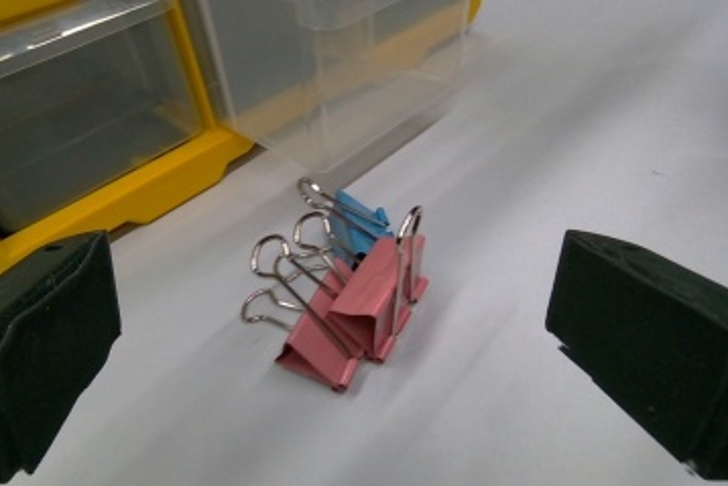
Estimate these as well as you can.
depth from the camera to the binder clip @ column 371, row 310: 14.4 cm.
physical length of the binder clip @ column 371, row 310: 4.7 cm.
